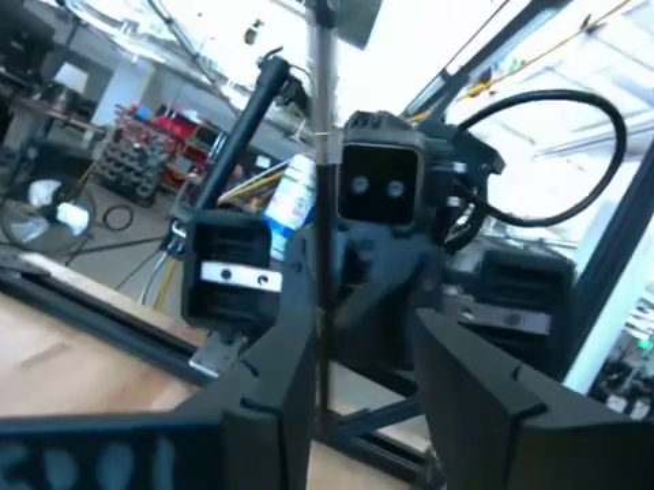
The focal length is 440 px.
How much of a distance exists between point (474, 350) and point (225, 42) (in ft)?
16.64

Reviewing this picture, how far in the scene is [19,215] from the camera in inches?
111.25

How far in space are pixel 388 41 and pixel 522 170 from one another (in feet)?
5.81

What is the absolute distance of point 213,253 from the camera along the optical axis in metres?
0.23

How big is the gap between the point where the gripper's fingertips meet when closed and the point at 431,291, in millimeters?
90

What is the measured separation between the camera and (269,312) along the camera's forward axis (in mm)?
228

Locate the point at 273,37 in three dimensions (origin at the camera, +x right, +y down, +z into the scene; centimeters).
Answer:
(-56.9, -220.0, 467.9)

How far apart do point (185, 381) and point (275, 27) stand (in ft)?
15.78

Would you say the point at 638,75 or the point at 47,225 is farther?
the point at 638,75

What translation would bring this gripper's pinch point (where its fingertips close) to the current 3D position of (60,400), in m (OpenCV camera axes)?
(-0.264, 0.128, 0.307)

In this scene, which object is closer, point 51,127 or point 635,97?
point 635,97

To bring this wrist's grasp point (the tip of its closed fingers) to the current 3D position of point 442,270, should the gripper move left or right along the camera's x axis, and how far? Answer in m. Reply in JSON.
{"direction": "right", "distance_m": 0.041}

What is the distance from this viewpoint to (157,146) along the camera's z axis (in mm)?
4535

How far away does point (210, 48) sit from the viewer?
4.55m

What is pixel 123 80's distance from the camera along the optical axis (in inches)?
174.41

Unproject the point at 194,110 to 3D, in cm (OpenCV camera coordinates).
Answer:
(-138.1, -139.5, 460.0)

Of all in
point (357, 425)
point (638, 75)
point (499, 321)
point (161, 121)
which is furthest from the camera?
point (161, 121)

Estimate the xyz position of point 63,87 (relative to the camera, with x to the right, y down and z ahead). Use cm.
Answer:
(-238.5, -142.3, 398.9)

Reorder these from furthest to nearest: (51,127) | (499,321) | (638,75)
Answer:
(51,127) > (638,75) > (499,321)

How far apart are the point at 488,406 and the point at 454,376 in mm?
12

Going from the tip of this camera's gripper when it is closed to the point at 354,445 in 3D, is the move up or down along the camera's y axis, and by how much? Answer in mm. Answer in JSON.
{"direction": "down", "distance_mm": 250}

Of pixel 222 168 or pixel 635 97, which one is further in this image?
pixel 635 97

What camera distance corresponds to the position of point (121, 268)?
326.9 centimetres

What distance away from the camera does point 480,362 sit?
0.07 metres

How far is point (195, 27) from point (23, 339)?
4.74 m

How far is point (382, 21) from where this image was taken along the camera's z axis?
361.9 centimetres

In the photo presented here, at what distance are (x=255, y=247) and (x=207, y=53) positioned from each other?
4894 millimetres
